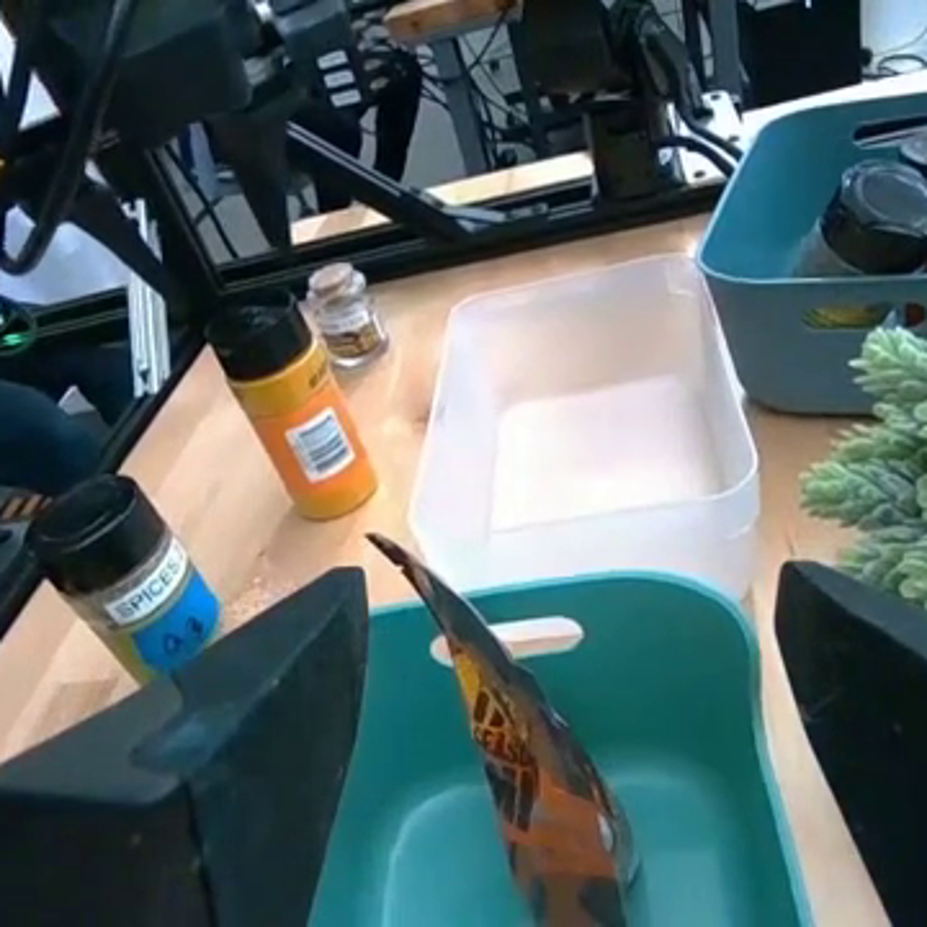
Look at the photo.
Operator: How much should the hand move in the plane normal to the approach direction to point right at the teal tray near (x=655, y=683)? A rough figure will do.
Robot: 4 centimetres to the right / 9 centimetres down
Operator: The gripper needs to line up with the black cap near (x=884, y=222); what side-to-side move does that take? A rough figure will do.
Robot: 14 centimetres to the right
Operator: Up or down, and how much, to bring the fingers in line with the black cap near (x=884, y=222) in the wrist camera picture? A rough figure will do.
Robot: 3 centimetres up
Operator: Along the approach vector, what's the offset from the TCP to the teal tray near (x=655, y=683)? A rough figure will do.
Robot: 12 centimetres
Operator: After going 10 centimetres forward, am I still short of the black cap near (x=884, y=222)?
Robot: Yes
